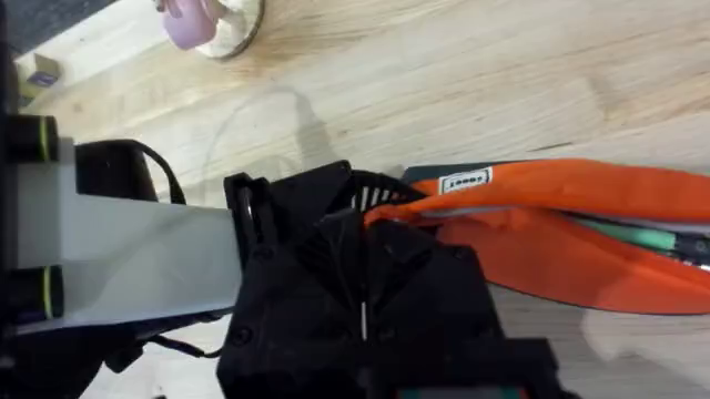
the point at (163, 378) depth value ... 43.3 cm
the mint-green pen at (637, 235) to the point at (361, 20) dist ... 28.3 cm
the mint-green pen at (637, 235) depth from viewpoint ... 24.5 cm
the point at (159, 186) or the point at (255, 186) nearer camera ... The point at (255, 186)
sensor-to-point at (274, 37) distance ... 41.7 cm
